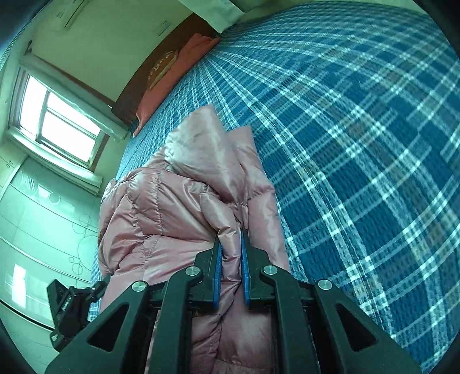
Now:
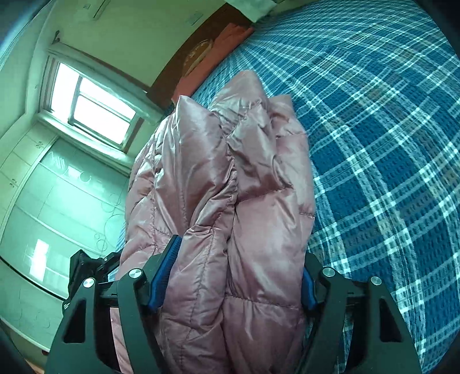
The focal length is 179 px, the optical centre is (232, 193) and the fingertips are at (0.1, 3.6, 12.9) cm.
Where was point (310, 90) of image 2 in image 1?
[279, 119]
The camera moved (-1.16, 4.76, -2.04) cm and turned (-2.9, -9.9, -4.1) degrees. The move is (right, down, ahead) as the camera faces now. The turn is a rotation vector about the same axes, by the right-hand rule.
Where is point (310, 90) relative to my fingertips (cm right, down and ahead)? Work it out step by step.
Match in image 1: (279, 119)
Lens distortion: too large to triangulate
Depth by eye ≈ 16.8 cm
Right of the camera ≈ 9.1 cm
Down from the camera ≈ -12.0 cm
Offset = (right, down, depth) - fingertips = (9.1, -12.0, 16.8) - (0.1, 3.6, 12.9) = (9.0, -15.6, 3.9) cm
Would the fingertips close on that exact spot? no
